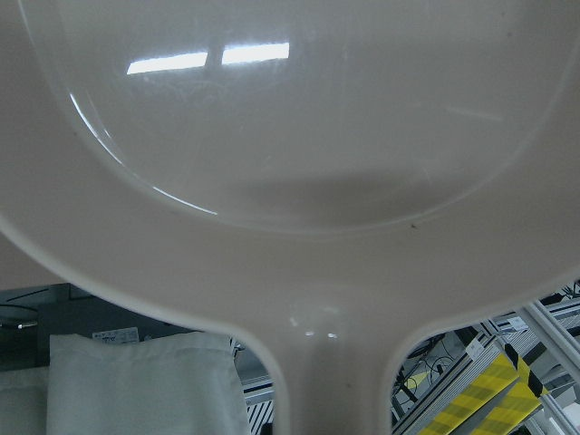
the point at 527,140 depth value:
7.0 inches.
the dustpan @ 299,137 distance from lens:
6.7 inches.
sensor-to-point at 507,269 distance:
5.6 inches.
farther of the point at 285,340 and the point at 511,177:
The point at 511,177.
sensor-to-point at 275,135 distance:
6.7 inches.
